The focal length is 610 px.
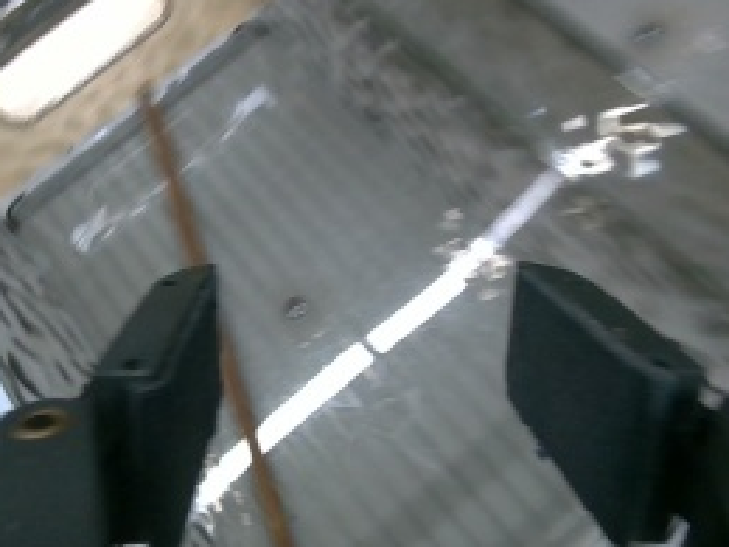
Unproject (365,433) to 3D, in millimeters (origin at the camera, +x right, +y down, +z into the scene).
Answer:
(0, 57, 218)

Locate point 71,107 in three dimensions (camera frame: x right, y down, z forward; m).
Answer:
(-0.128, -0.072, 0.255)

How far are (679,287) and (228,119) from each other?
0.632ft

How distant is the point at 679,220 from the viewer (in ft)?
0.642

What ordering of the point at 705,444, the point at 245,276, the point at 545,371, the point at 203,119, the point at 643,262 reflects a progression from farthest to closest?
the point at 203,119, the point at 245,276, the point at 643,262, the point at 545,371, the point at 705,444

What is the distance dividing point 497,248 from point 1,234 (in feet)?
0.668

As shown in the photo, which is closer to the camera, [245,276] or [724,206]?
[724,206]

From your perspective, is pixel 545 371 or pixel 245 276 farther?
pixel 245 276

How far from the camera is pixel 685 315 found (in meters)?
0.166

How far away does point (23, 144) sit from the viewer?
0.822 ft

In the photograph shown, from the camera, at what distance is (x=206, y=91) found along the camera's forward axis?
27.5 centimetres

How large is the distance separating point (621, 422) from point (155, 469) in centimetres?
5.6

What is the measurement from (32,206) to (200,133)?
0.274 ft

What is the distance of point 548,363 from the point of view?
0.311ft

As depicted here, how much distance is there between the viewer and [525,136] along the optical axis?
0.550 ft

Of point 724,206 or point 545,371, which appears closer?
point 545,371

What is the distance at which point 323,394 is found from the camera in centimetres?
22.4

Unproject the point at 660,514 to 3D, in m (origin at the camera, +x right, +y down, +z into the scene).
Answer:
(0.036, 0.030, 0.078)

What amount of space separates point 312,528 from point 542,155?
0.468 ft

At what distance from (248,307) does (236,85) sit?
0.351 feet

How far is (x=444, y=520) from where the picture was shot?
206 mm

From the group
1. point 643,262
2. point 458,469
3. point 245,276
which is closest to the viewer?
point 643,262

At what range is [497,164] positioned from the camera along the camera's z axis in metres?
0.191
